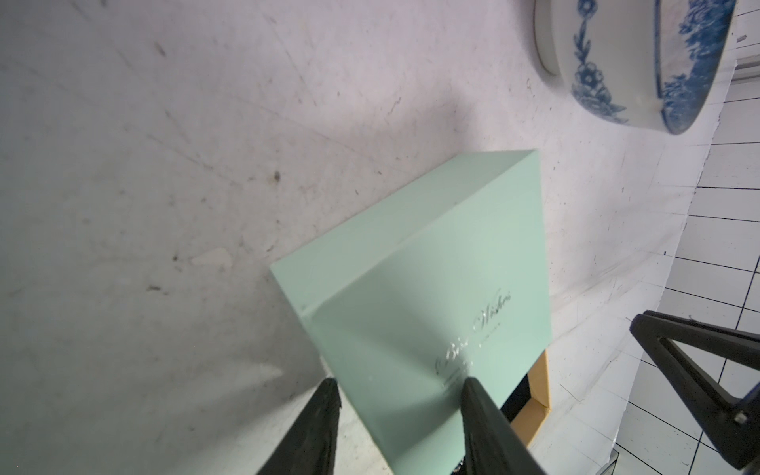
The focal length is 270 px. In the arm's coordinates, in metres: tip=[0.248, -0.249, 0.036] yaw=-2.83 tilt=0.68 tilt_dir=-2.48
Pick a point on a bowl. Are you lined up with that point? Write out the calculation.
Bowl: at (608, 62)
Spot straight below the gripper: (387, 387)
Offset right in the image ≈ 0.084 m
Offset up in the image ≈ 0.106 m
Image right, in the arm's axes = (cos(yaw), sin(yaw)) = (cos(-2.83), sin(-2.83)) = (-0.952, -0.307)
Image up, in the arm's axes = (-sin(yaw), cos(yaw)) = (0.307, -0.952)
Move = offset right * image right + offset up * image up = 0.084 * (-0.952, -0.307) + 0.106 * (0.307, -0.952) = (-0.047, -0.127) m
Target = tip + move = (0.248, -0.249) + (-0.047, -0.127) = (0.201, -0.376) m
Length of the move = sqrt((-0.047)^2 + (-0.127)^2) = 0.135 m
Lined up (within 0.02 m)? 0.135 >= 0.02, so no
